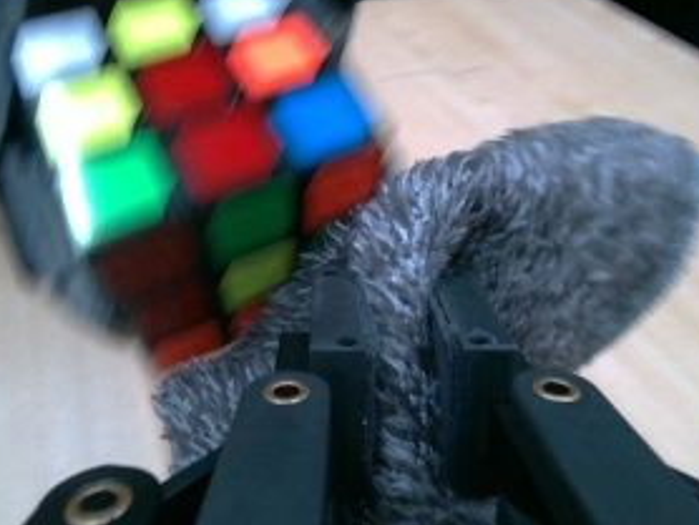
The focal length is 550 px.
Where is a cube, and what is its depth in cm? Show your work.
Location: (187, 151)
Edge pixels: (182, 171), (269, 132)
Size in pixels = √((269 - 182)² + (171 - 132)²) = 95 px
Real size ≈ 1.7 cm
Depth = focal length · real size / size in pixels = 550 · 1.7 / 95 = 9.8 cm
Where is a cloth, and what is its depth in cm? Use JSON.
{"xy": [549, 227], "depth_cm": 10.1}
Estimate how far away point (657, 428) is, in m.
0.227
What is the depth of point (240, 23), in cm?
11.2
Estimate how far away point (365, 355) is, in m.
0.074
